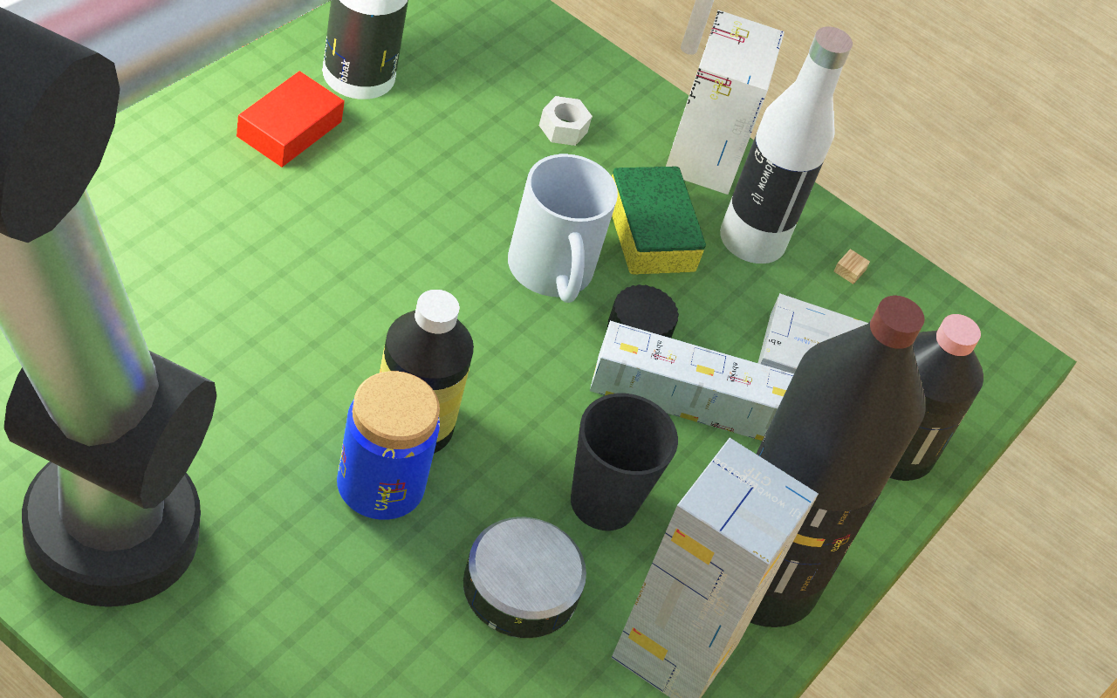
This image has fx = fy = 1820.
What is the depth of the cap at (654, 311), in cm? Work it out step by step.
Physical span: about 5.4 cm
Edges: (613, 304), (678, 315)
Apparent span = sqrt((678 - 613)^2 + (315 - 304)^2) = 66 px
Distance = focal length * physical span / apparent span = 1820 * 5.4 / 66 = 148.9 cm
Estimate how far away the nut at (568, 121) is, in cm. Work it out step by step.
Physical span: about 4.2 cm
Edges: (542, 115), (588, 126)
Apparent span = sqrt((588 - 542)^2 + (126 - 115)^2) = 47 px
Distance = focal length * physical span / apparent span = 1820 * 4.2 / 47 = 162.6 cm
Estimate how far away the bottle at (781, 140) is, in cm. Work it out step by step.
Physical span: about 5.9 cm
Edges: (758, 131), (825, 158)
Apparent span = sqrt((825 - 758)^2 + (158 - 131)^2) = 72 px
Distance = focal length * physical span / apparent span = 1820 * 5.9 / 72 = 149.1 cm
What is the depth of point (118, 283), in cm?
99.3
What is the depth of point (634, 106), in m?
1.663
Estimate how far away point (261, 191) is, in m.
1.511
